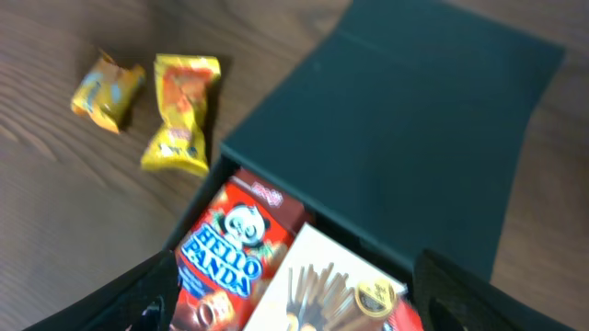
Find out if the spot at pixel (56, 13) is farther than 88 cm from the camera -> no
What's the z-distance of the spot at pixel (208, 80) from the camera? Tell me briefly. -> The spot at pixel (208, 80) sits about 29.8 cm away.
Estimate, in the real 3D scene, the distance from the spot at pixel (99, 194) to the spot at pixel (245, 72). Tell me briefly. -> About 20.5 cm, straight-line.
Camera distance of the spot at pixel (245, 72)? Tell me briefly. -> Looks like 31.6 cm.
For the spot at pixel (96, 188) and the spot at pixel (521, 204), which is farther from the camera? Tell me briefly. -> The spot at pixel (96, 188) is the more distant one.
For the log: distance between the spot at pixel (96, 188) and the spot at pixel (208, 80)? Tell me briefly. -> 17.1 cm or so.
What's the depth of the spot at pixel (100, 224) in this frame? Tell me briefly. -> Estimated at 31.3 cm.
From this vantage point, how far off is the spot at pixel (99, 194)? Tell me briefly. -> Looks like 31.9 cm.
